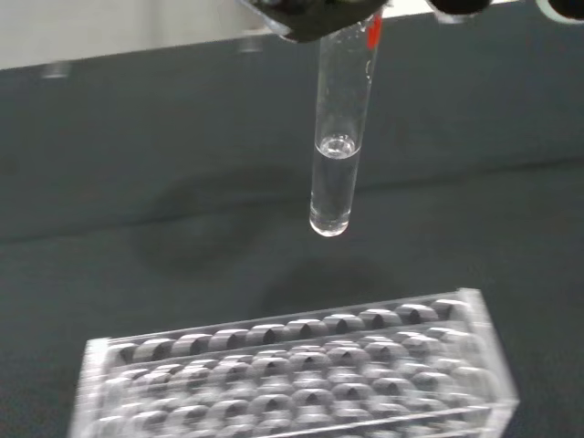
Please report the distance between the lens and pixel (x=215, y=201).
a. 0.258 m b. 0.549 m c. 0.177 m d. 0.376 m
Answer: b.
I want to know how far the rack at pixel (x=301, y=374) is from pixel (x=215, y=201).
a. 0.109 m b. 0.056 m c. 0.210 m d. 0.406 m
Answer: c.
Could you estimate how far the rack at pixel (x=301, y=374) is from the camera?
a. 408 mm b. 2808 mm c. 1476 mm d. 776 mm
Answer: a.
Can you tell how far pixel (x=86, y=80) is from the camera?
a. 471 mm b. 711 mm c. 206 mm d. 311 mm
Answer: b.
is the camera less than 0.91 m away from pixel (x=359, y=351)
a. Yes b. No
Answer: a.
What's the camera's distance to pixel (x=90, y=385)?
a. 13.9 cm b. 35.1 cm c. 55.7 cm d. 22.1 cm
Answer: b.
